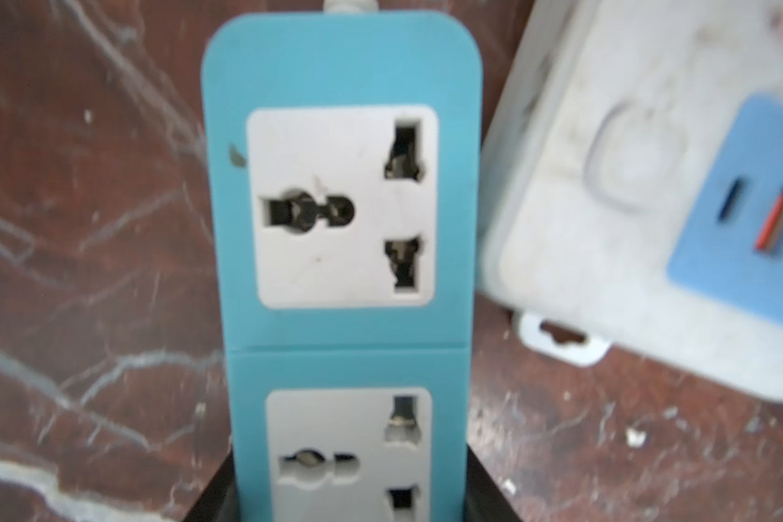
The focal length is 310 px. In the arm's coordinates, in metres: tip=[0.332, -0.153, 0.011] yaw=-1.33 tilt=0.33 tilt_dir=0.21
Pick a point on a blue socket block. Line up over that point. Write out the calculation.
Blue socket block: pixel (342, 204)
Where the gripper would land: (354, 443)
Gap right in the picture ≈ -0.002 m
Gap up in the picture ≈ 0.065 m
Picture right, in the arm's axes = (cos(yaw), sin(yaw)) = (cos(-1.33), sin(-1.33)) = (0.238, -0.971)
Picture up, in the arm's axes = (-sin(yaw), cos(yaw)) = (0.971, 0.238)
Move = gap right * picture right + gap up * picture up = -0.002 * (0.238, -0.971) + 0.065 * (0.971, 0.238) = (0.063, 0.017) m
Target = tip + move = (0.332, -0.153) + (0.063, 0.017) = (0.395, -0.136) m
Length of the move = sqrt(0.063^2 + 0.017^2) = 0.065 m
Lined up before the move (within 0.02 m)? 0.065 >= 0.02, so no
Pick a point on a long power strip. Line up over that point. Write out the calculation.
Long power strip: pixel (610, 189)
Where the gripper would land: (354, 443)
Gap right in the picture ≈ 0.047 m
Gap up in the picture ≈ 0.068 m
Picture right, in the arm's axes = (cos(yaw), sin(yaw)) = (cos(-1.33), sin(-1.33)) = (0.238, -0.971)
Picture up, in the arm's axes = (-sin(yaw), cos(yaw)) = (0.971, 0.238)
Move = gap right * picture right + gap up * picture up = 0.047 * (0.238, -0.971) + 0.068 * (0.971, 0.238) = (0.077, -0.029) m
Target = tip + move = (0.332, -0.153) + (0.077, -0.029) = (0.409, -0.182) m
Length of the move = sqrt(0.077^2 + (-0.029)^2) = 0.082 m
Lined up before the move (within 0.02 m)? 0.082 >= 0.02, so no
